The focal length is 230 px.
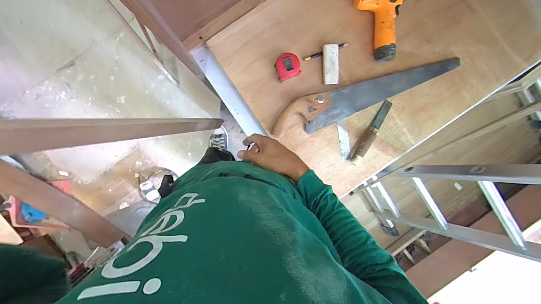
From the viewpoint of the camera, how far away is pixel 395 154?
68.6 cm

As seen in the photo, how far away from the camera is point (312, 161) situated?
0.663m

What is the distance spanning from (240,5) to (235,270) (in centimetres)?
65.5

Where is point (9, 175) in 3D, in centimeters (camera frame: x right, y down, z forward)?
(-142.4, 12.7, 126.2)

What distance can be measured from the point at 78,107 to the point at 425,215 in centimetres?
223.5

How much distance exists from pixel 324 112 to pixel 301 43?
19.9cm

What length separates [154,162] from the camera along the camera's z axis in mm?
1392

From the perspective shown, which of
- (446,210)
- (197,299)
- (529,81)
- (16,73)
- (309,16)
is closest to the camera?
(197,299)

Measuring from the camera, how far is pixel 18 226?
1299 millimetres

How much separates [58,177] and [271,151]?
1492 millimetres

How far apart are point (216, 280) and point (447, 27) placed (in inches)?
33.25

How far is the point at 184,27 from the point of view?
1.890 ft

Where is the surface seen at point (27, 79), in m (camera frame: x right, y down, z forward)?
(-1.399, -0.418, 1.330)

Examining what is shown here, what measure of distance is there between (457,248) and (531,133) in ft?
3.604

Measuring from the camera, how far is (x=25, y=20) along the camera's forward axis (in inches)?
52.11

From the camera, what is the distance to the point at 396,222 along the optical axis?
139.5 centimetres

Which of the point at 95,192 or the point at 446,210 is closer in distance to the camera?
the point at 95,192

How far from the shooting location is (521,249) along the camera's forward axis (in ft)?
2.650

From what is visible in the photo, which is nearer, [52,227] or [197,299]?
[197,299]

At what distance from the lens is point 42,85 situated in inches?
52.46

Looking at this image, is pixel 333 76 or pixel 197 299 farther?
pixel 333 76

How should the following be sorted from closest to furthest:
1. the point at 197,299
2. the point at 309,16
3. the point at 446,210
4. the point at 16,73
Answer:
the point at 197,299, the point at 309,16, the point at 16,73, the point at 446,210

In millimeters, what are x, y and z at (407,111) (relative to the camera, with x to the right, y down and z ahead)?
(400, -120, 676)
